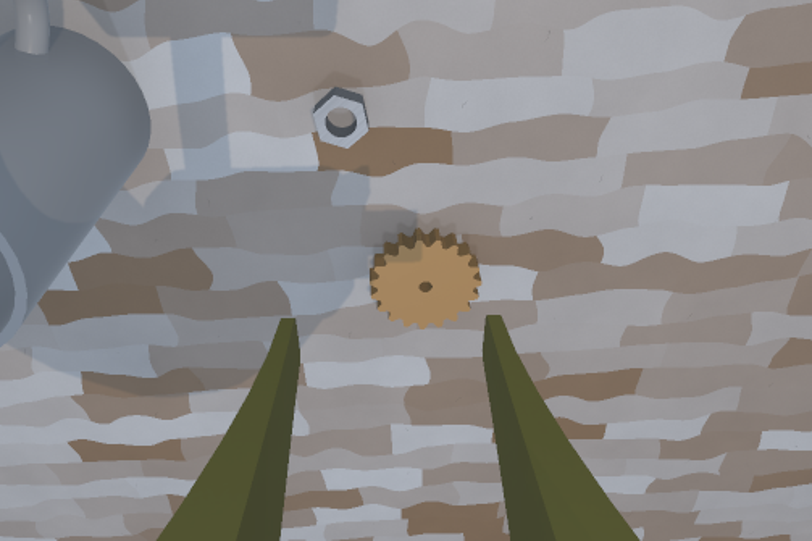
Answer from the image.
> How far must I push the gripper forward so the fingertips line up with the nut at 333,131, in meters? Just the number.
0.131
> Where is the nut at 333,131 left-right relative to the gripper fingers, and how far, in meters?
0.021 left
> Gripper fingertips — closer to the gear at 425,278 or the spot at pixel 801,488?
gear at 425,278
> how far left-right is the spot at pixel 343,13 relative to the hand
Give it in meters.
0.016 left
